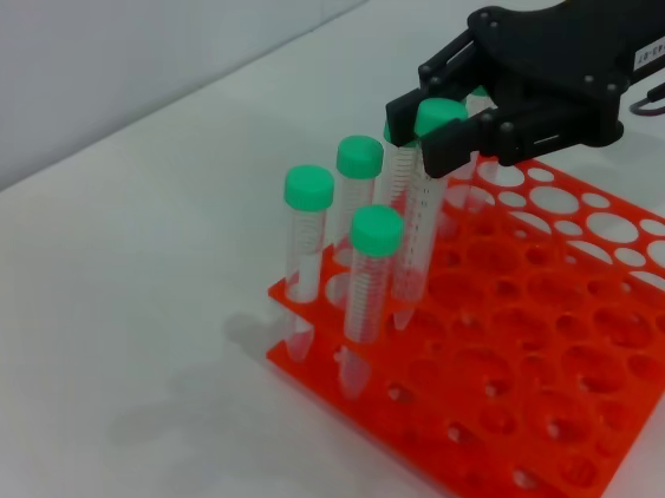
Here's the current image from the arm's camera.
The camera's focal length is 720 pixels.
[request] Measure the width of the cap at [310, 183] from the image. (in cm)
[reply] 2.0cm
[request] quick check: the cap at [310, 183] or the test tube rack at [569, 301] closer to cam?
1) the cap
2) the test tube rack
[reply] 1
